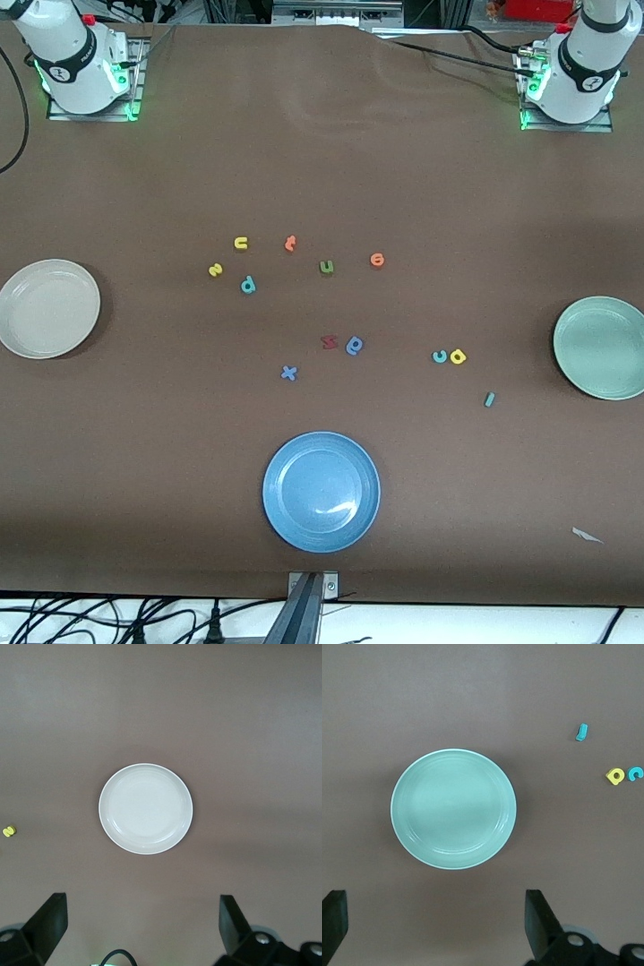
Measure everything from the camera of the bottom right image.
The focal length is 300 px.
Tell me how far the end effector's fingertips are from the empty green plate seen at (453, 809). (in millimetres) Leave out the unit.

329

